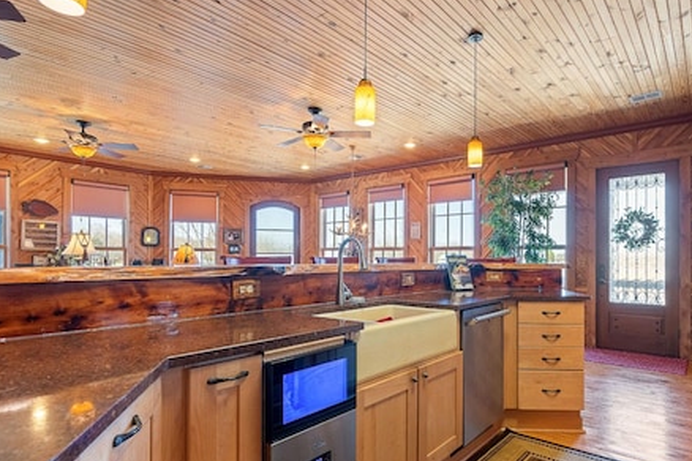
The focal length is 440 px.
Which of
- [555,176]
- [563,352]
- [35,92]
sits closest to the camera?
[563,352]

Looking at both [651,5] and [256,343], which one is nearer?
[256,343]

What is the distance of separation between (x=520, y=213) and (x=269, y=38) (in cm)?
365

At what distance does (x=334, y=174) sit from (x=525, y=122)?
4.27m

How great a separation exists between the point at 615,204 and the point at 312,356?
512cm

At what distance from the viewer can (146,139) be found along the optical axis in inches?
254

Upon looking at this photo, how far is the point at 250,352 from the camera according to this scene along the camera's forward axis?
54.9 inches

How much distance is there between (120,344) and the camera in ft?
4.64

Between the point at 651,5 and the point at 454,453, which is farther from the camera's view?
the point at 651,5

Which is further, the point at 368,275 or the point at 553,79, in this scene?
the point at 553,79

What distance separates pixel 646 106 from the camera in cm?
449

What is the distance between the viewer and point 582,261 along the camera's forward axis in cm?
536

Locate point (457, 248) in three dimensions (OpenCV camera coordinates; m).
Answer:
(1.81, 0.30, 6.94)

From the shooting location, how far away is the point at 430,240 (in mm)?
7229

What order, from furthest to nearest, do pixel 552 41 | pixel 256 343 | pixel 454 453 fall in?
pixel 552 41 > pixel 454 453 > pixel 256 343

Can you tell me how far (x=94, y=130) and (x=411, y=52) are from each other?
450 centimetres

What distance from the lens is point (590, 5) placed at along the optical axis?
276cm

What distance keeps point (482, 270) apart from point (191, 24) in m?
2.80

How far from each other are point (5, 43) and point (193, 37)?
1.46 metres

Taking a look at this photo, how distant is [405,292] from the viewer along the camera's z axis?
298 centimetres

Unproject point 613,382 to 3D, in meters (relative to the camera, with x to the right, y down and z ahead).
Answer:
(2.45, 1.39, 3.75)

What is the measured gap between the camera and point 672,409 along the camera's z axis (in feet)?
9.93

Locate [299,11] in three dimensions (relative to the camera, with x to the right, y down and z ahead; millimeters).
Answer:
(-288, -1428, 3024)
